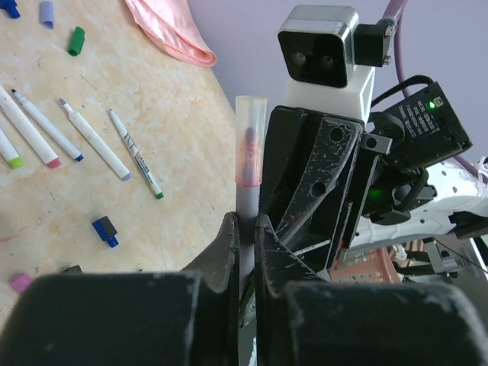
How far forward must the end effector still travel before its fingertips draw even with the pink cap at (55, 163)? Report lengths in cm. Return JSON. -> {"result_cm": 11.7}
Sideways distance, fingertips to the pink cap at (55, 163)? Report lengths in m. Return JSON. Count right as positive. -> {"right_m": -0.190}
